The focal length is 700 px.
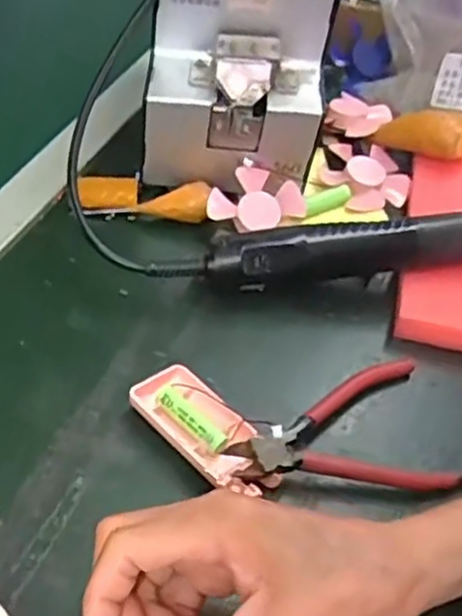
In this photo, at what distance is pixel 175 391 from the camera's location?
414mm

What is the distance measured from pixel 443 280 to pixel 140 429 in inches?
9.15

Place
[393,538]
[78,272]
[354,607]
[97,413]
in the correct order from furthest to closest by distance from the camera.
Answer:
[78,272]
[97,413]
[393,538]
[354,607]

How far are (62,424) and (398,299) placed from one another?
0.245m

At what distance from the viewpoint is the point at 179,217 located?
20.49 inches

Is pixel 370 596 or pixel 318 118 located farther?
pixel 318 118

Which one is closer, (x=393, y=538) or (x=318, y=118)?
(x=393, y=538)

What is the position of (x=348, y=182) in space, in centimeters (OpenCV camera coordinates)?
(8.5, -9.4, 56.1)

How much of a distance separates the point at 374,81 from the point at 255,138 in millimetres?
179

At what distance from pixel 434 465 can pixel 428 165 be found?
243mm

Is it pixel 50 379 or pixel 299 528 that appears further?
pixel 50 379

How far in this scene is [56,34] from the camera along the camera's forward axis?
45.97 inches

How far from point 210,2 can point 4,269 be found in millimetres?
229

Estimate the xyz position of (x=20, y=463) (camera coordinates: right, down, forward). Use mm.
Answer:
(-122, 90, 387)

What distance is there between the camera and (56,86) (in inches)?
48.12

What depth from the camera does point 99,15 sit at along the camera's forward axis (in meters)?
1.163

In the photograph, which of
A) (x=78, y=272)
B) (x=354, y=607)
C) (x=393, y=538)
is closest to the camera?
(x=354, y=607)

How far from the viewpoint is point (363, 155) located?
0.594 m

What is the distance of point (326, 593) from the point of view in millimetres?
257

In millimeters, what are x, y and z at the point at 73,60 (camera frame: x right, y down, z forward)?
(-273, -419, 1201)

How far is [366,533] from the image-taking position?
11.16 inches

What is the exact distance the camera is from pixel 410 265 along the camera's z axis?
49.4 cm

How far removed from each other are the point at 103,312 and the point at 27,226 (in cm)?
9.6
